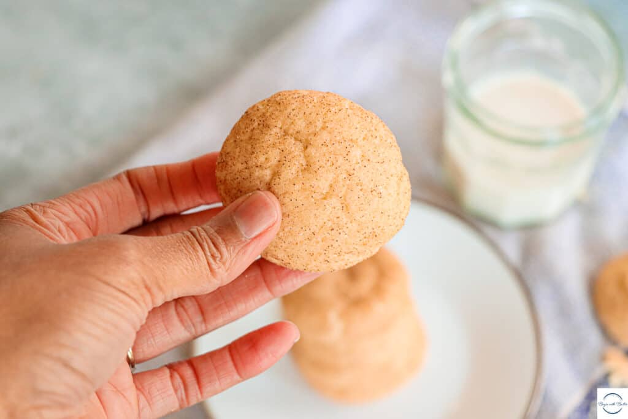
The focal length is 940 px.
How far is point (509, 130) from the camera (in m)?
0.422
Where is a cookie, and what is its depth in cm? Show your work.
Location: (317, 177)
Edges: (246, 111), (387, 239)
Apparent size = sqrt((387 - 246)^2 + (239 - 111)^2) = 190 px
Actual size ≈ 6.3 cm
Depth = focal length * actual size / apparent size = 940 * 6.3 / 190 = 31.2 cm
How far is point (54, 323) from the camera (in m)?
0.293
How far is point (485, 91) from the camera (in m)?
0.474
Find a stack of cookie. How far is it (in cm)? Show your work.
Location: (358, 330)
Edges: (341, 400), (379, 251)
Apparent size = sqrt((379 - 341)^2 + (400 - 251)^2) = 154 px
Actual size ≈ 6.7 cm
Depth = focal length * actual size / apparent size = 940 * 6.7 / 154 = 40.9 cm
